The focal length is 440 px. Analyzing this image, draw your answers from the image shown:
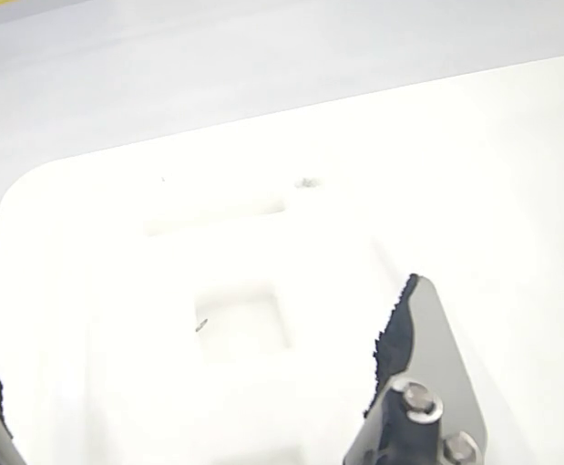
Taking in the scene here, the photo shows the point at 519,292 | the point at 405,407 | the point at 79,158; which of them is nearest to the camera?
the point at 405,407

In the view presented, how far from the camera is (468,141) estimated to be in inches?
15.21

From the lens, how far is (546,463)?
0.746 ft

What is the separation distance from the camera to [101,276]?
0.265 meters

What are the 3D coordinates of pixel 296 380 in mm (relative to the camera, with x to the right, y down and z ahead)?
(8, 77, 228)

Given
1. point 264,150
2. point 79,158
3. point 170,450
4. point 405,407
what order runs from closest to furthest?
1. point 405,407
2. point 170,450
3. point 264,150
4. point 79,158

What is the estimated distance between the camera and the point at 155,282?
0.861 feet

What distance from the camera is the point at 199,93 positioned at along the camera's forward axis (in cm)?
155.3

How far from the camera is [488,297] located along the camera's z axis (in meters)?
0.290

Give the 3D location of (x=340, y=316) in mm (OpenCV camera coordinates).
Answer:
(31, 47, 250)

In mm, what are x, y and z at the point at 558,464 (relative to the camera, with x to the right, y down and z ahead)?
(133, 112, 227)

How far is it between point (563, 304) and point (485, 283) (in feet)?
0.141

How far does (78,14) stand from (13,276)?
7.292 feet

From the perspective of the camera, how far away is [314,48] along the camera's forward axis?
1690 mm

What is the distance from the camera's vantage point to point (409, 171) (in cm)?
36.4

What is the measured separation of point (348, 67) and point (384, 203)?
138.4 cm

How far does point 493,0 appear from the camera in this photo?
186.2 cm

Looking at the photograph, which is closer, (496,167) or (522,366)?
(522,366)

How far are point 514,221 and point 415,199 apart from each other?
0.209 ft

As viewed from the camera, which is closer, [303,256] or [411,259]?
[303,256]

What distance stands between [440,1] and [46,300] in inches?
79.23

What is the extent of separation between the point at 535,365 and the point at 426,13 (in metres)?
1.840

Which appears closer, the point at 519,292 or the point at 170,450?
the point at 170,450
